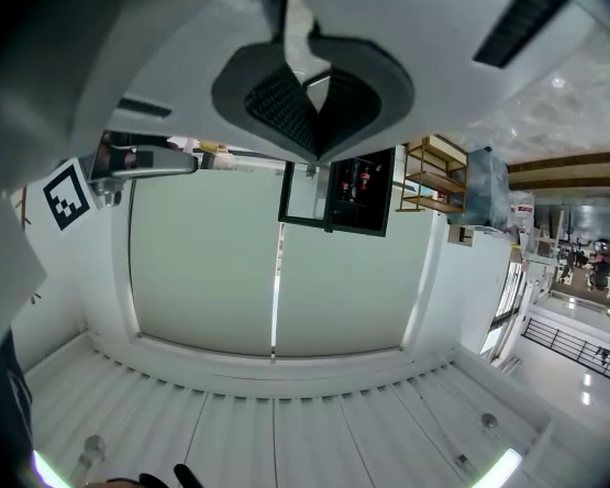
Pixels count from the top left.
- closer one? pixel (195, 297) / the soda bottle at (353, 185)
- the soda bottle at (353, 185)
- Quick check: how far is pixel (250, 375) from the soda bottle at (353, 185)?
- 7.1 feet
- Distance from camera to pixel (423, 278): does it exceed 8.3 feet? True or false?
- false
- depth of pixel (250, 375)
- 5.0 feet
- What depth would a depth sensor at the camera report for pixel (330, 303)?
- 5.7 feet
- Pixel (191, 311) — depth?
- 5.2 feet
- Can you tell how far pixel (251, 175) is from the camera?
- 4.8 feet
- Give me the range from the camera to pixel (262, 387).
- 4.9 feet
